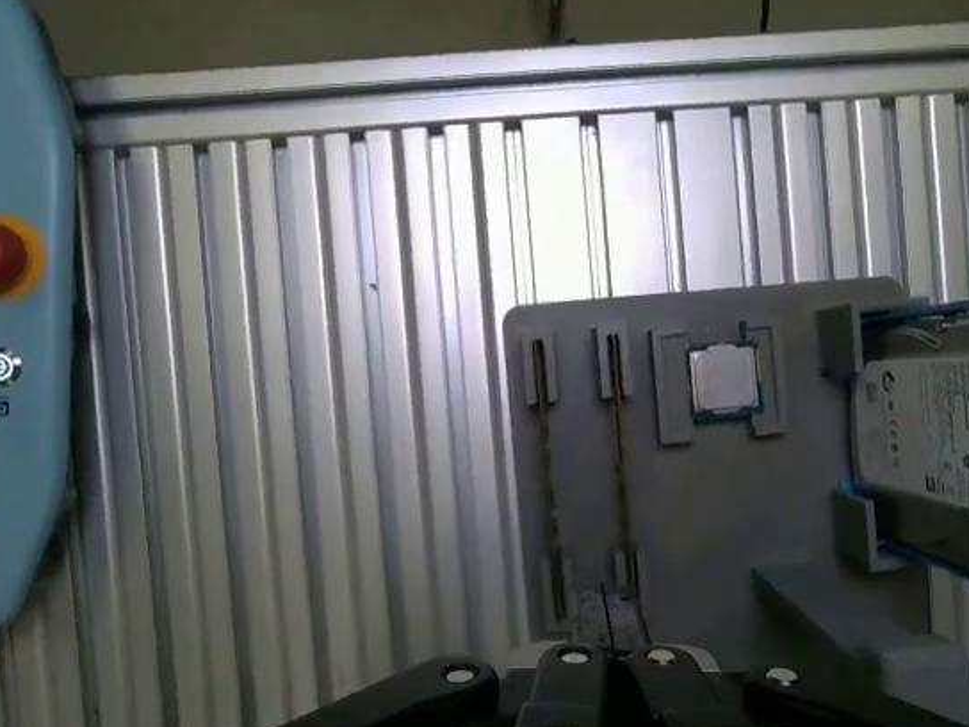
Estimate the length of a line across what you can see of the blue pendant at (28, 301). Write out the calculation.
Actual span: about 26.5 cm
Edges: (28, 11), (28, 592)
Span in the image = 592 - 11 = 581 px
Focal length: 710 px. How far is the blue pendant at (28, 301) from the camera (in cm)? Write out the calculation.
Depth = focal length * actual span / span in the image = 710 * 26.5 / 581 = 32.4 cm
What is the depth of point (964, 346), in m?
0.262
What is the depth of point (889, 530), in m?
0.326
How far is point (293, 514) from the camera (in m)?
0.358
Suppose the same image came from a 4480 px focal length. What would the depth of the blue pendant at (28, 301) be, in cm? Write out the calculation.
Depth = focal length * actual span / span in the image = 4480 * 26.5 / 581 = 204.3 cm
